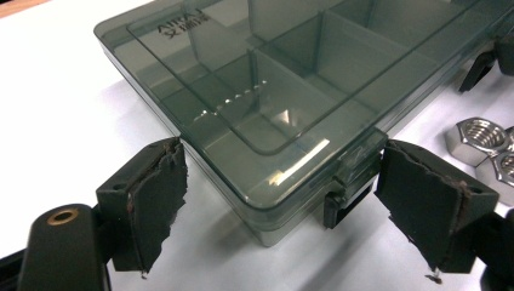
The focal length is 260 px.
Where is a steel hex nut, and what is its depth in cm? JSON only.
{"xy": [477, 141], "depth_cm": 12.2}
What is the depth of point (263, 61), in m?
0.115
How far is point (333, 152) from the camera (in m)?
0.085
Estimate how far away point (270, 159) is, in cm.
8.3
